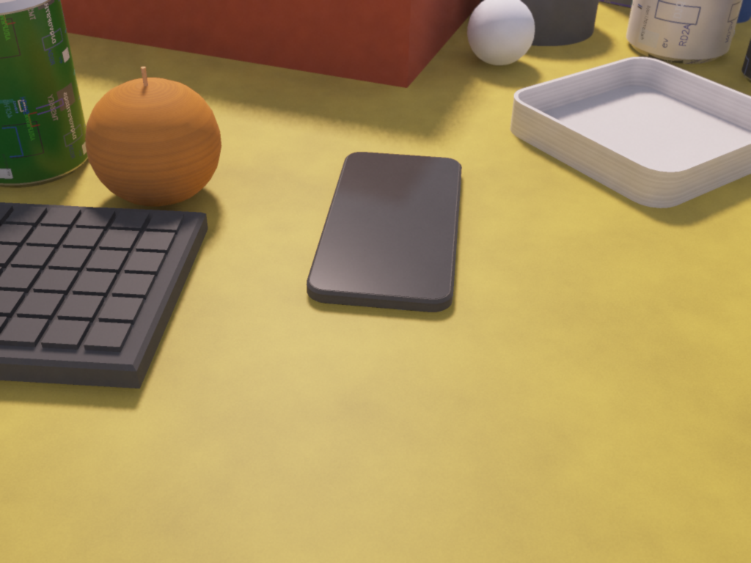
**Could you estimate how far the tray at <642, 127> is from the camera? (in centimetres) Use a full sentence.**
The camera sees the tray at <642, 127> at a depth of 58.1 cm.

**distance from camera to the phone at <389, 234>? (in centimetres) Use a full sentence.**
The z-distance from the camera to the phone at <389, 234> is 45.5 cm.

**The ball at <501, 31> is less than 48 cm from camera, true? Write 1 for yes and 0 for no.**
0

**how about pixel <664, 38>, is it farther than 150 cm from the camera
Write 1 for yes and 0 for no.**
0

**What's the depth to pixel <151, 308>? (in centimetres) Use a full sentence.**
Relative to the camera, pixel <151, 308> sits at a depth of 39.0 cm.

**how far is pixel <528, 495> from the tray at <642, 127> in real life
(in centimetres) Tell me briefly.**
Straight-line distance, the tray at <642, 127> to pixel <528, 495>: 34.6 cm.

